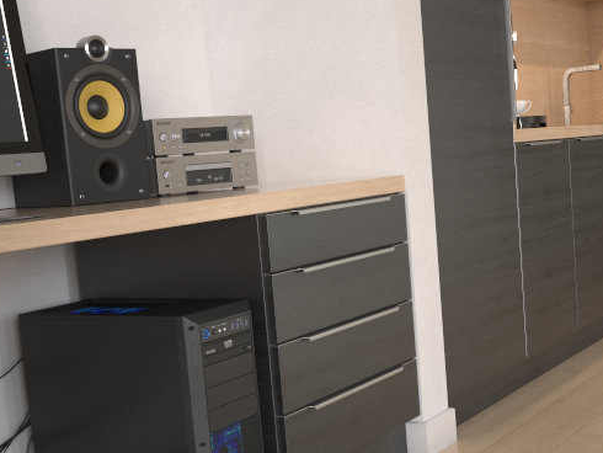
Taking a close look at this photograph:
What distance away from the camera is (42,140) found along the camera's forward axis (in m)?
2.39

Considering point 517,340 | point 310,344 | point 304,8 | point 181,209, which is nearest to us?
point 181,209

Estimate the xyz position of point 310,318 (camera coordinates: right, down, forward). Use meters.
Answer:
(0.02, 0.20, 2.43)

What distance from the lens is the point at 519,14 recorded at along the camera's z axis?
5.05 meters

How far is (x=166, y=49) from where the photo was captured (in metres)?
2.97

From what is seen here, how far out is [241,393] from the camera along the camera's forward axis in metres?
2.26

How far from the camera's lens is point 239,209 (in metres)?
2.22

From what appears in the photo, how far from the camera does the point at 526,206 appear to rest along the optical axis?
350 centimetres

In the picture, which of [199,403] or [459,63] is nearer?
[199,403]

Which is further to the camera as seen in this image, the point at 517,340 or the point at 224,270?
the point at 517,340

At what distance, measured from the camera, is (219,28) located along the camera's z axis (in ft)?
10.1

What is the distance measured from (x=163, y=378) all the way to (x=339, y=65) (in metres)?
1.07

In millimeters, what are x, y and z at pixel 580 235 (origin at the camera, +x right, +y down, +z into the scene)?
(1021, 32, 3936)

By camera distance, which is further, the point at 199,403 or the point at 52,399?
the point at 52,399

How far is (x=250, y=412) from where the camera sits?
2.28 m

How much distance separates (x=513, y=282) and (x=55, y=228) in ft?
6.30

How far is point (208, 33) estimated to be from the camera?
311 cm

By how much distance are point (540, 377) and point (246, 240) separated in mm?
1713

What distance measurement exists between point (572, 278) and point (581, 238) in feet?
0.58

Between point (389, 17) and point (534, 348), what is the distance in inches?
51.5

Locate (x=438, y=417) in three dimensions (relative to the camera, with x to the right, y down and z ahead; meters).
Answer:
(0.37, 0.52, 2.90)

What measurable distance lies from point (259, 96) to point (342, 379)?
0.90 meters

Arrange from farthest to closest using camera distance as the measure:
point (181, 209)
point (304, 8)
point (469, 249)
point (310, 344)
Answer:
point (469, 249) → point (304, 8) → point (310, 344) → point (181, 209)
